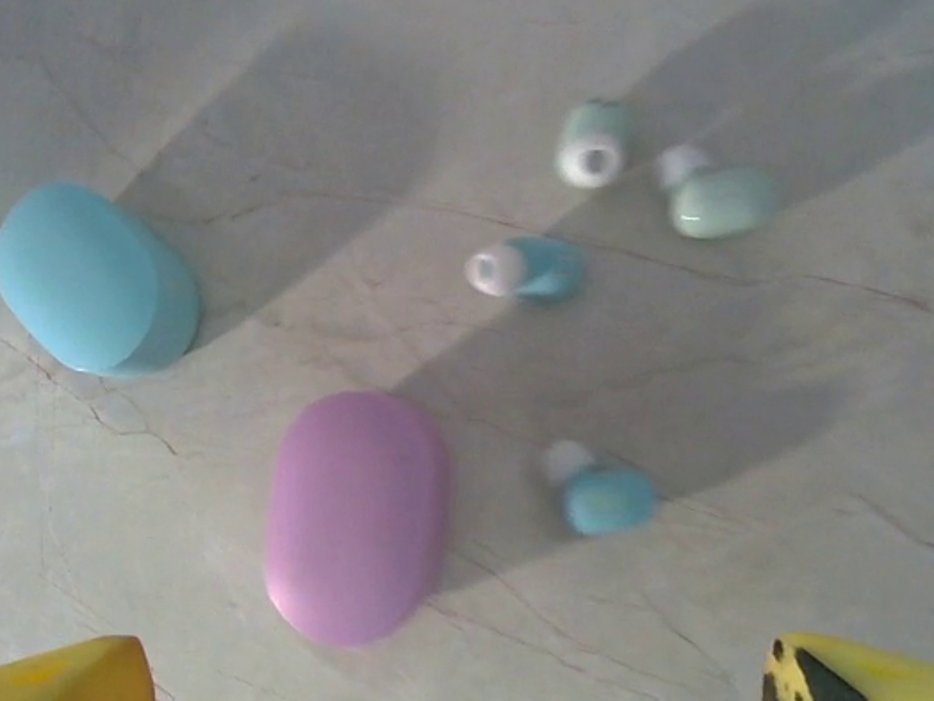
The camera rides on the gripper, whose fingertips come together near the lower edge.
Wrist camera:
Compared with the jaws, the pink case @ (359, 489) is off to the left.
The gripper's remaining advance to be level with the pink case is 7 cm.
